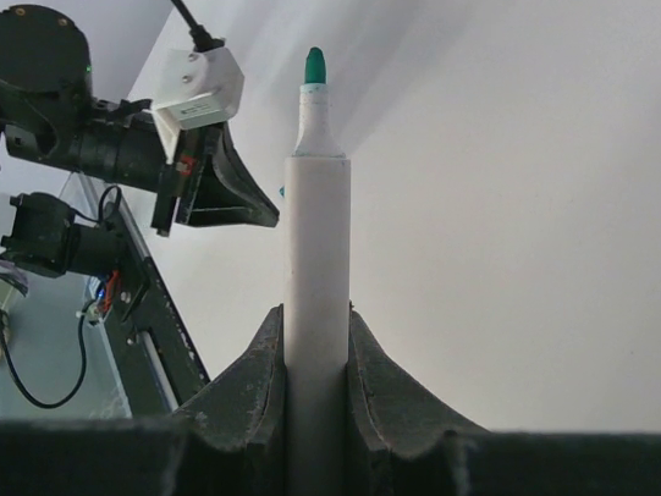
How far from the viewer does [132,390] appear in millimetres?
588

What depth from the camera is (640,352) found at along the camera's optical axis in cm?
26.5

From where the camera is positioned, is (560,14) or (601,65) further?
(560,14)

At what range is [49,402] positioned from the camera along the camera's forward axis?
0.743 m

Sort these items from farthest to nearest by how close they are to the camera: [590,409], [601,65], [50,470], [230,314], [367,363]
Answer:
[230,314], [601,65], [590,409], [367,363], [50,470]

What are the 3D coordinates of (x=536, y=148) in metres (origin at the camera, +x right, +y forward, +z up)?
(0.129, 0.332, 0.062)

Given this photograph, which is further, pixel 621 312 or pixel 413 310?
pixel 413 310

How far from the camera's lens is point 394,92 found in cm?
42.8

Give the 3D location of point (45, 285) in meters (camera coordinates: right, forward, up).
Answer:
(-0.477, 0.869, -0.063)

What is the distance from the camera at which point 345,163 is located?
0.316 ft

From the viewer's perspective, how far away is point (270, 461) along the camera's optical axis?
0.070 meters

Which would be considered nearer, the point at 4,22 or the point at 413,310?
the point at 4,22

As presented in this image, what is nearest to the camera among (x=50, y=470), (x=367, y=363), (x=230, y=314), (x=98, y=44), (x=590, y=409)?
(x=50, y=470)

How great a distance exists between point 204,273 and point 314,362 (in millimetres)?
474

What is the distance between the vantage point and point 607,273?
0.285 m

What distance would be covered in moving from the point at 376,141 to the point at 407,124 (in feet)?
0.098

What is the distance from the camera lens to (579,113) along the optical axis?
0.318 meters

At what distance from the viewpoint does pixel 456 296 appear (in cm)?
34.4

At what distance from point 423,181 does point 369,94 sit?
0.108 metres

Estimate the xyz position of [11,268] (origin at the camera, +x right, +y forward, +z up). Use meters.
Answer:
(-0.569, 0.924, -0.036)

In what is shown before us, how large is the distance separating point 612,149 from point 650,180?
2.9 centimetres

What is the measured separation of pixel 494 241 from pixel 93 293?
58.8cm

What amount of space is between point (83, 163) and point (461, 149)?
26.4cm
